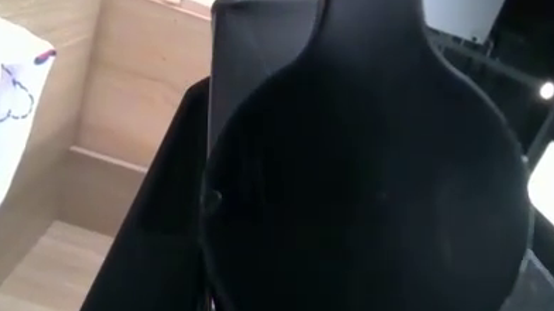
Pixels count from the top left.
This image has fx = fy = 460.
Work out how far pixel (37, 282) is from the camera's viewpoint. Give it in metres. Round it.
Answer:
0.66
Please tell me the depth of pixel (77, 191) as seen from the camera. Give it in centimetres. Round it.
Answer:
76
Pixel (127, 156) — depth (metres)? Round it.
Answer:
0.76
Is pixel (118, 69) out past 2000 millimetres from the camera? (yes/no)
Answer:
No.
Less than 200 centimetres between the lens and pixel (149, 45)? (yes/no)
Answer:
Yes.
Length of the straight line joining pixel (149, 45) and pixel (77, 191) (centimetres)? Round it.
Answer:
27
